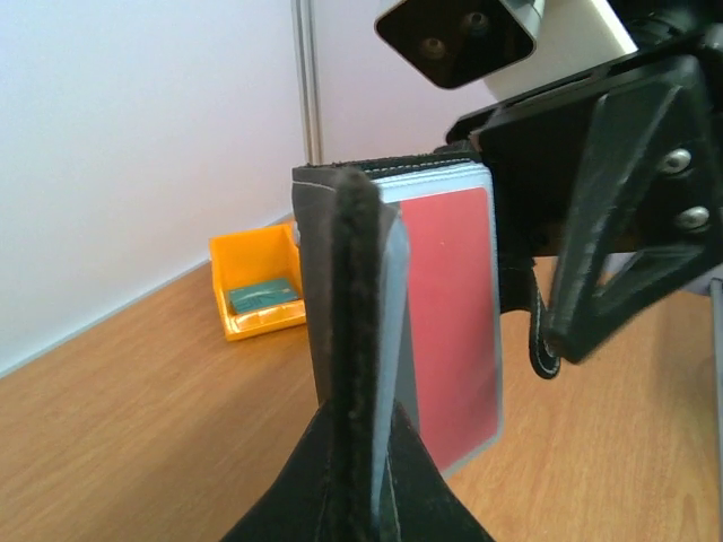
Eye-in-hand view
Is the surface at 83,54 set back farther from the camera than the surface at 450,138? (Y/N) -> Y
Length of the straight line joining the surface at 83,54 and the surface at 713,190? -> approximately 25 inches
What's the distance from my viewpoint to the surface at 575,71? -> approximately 6 inches
